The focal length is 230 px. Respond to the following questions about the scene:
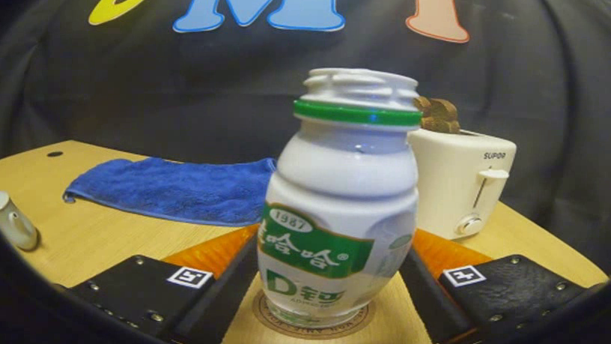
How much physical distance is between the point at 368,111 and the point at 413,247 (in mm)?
91

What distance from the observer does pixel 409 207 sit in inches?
3.12

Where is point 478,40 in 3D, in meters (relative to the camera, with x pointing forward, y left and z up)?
(0.290, -0.393, 0.324)

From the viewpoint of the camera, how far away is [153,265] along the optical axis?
0.236ft

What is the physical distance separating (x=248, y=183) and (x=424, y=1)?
1.698ft

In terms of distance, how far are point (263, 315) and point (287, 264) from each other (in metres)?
0.095

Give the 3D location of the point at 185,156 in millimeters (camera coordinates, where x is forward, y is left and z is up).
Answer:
(431, 256, 33)

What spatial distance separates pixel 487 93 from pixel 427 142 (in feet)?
1.137

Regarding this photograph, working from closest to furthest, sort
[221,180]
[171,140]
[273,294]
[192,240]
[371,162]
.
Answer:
[371,162] → [273,294] → [192,240] → [221,180] → [171,140]

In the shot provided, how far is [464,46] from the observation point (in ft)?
1.003

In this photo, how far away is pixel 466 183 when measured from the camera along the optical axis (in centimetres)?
18.2

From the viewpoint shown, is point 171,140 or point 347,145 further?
point 171,140

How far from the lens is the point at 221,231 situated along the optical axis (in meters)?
0.217

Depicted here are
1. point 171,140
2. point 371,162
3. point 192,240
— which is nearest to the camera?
point 371,162

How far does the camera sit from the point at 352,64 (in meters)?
0.348

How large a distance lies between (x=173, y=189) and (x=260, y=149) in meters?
0.209

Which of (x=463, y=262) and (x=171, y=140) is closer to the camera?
(x=463, y=262)

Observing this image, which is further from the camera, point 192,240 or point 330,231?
point 192,240

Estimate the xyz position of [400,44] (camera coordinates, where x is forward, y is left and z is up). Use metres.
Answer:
(0.325, -0.177, 0.263)

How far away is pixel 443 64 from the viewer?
332 millimetres

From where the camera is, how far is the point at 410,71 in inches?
13.67

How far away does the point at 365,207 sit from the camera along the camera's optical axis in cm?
7.3

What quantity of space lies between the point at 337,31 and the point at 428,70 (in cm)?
19.3
